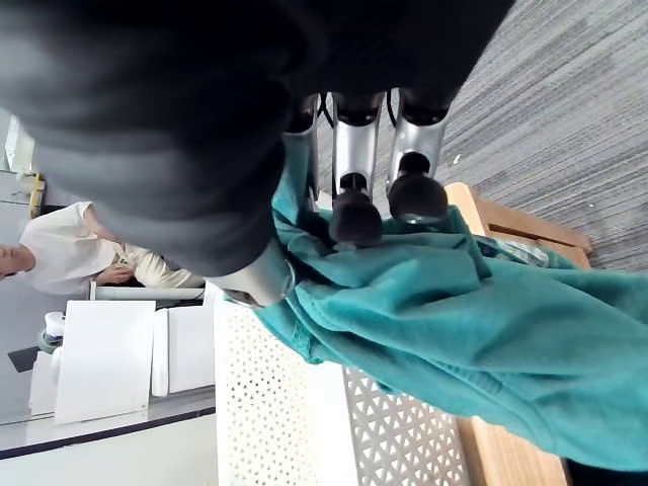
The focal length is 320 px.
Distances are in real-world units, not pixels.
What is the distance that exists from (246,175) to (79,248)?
1.49 metres

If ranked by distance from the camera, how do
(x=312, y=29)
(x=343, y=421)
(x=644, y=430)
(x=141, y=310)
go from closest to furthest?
(x=312, y=29) < (x=644, y=430) < (x=343, y=421) < (x=141, y=310)

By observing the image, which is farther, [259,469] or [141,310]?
[141,310]

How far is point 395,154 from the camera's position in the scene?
5.08 inches

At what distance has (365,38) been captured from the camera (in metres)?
0.06

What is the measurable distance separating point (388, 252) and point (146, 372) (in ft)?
1.92

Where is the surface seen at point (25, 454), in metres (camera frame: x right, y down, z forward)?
(-0.293, 0.200, 0.325)

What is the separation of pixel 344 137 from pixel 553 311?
92 millimetres

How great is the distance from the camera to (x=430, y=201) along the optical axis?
11.0 cm

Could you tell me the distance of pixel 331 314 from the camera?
0.346ft

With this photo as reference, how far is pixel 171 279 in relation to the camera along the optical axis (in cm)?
140.6

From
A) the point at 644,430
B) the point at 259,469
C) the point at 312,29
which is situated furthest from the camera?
the point at 259,469

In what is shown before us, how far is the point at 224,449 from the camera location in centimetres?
35.4

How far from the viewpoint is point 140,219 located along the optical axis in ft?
0.21

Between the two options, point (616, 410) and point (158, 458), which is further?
point (158, 458)

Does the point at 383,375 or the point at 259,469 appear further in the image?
the point at 259,469

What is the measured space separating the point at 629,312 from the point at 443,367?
8.5 centimetres

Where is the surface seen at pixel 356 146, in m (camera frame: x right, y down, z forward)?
(0.018, -0.044, 0.124)

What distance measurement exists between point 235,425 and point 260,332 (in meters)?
0.11

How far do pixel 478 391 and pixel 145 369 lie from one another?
0.59 meters

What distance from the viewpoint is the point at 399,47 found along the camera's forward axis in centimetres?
6.2

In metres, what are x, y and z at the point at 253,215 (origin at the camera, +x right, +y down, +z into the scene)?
(-0.012, -0.010, 0.070)

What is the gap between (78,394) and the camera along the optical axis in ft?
1.65
